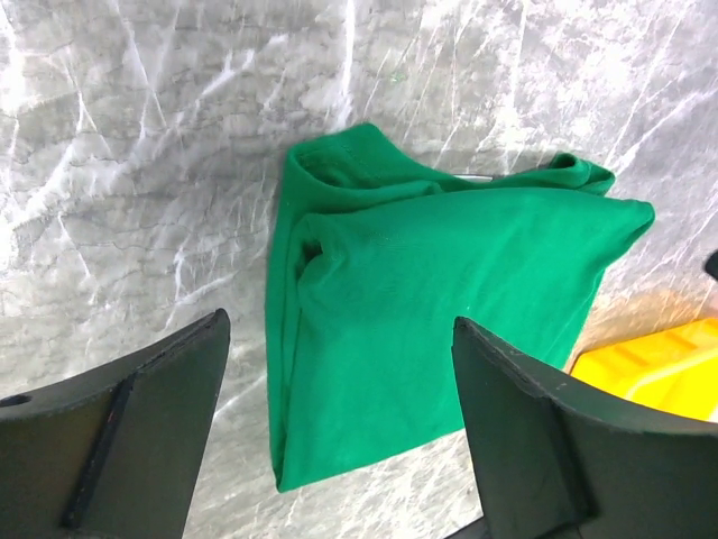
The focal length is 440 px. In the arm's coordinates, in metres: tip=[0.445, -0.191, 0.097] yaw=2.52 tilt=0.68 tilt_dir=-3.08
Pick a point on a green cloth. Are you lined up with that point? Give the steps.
Green cloth: pixel (393, 247)
Going straight down, the gripper lands at: (255, 243)
Error right in the image ≈ 0.048 m
Error up in the image ≈ 0.004 m
Image right, in the arm's axes = (cos(yaw), sin(yaw)) = (cos(2.52), sin(2.52)) = (-0.813, 0.582)
Image up, in the arm's axes = (-sin(yaw), cos(yaw)) = (-0.582, -0.813)
Move = error right × image right + error up × image up = 0.048 × (-0.813, 0.582) + 0.004 × (-0.582, -0.813) = (-0.041, 0.025) m
Target = tip + move = (0.445, -0.191) + (-0.041, 0.025) = (0.404, -0.166) m
Length of the move = √((-0.041)² + 0.025²) = 0.048 m
Lined up (within 0.02 m)? 0.048 ≥ 0.02, so no
